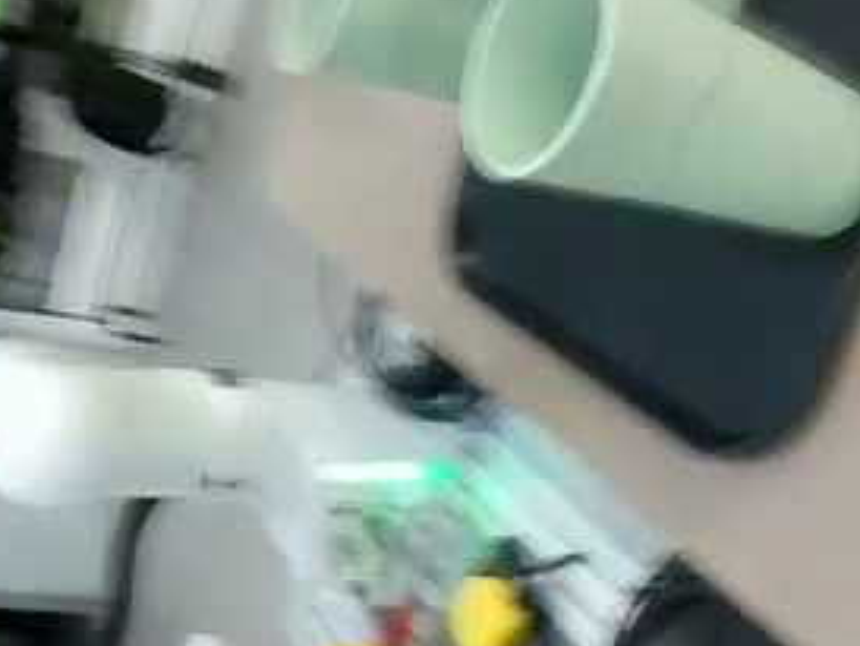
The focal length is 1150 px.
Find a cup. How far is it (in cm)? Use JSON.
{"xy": [609, 86], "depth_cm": 35.9}
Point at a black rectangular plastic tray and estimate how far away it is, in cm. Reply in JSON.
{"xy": [713, 323], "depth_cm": 53.4}
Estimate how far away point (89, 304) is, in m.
4.10
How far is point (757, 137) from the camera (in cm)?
40.7
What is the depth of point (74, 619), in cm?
470.1
